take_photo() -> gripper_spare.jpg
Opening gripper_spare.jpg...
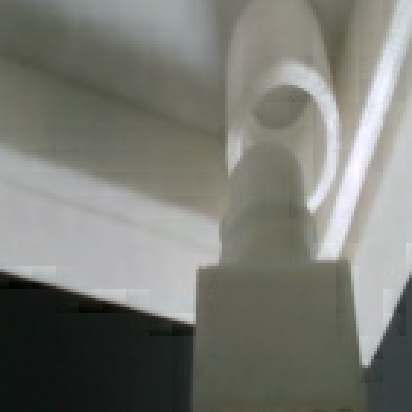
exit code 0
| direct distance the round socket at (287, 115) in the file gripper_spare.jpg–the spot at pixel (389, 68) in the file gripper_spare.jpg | 4.0 cm. |
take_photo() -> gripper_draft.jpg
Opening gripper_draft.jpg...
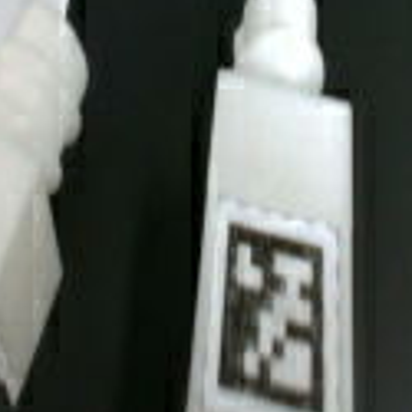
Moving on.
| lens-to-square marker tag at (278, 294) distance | 10.3 cm. |
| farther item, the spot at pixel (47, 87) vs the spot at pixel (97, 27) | The spot at pixel (97, 27). |
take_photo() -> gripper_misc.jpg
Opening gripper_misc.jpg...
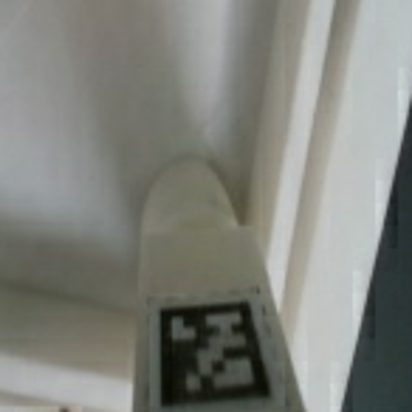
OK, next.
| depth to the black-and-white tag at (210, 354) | 8.9 cm. |
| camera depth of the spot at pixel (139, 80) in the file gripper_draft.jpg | 15.7 cm. |
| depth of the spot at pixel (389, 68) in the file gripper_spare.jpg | 12.6 cm. |
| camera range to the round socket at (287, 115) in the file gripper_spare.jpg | 15.8 cm. |
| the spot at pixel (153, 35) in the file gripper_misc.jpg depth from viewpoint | 14.2 cm. |
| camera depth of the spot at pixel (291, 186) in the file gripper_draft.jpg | 11.0 cm. |
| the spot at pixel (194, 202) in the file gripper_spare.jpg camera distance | 14.7 cm. |
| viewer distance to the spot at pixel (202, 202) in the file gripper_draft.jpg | 14.6 cm. |
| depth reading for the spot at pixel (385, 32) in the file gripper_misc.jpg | 12.6 cm. |
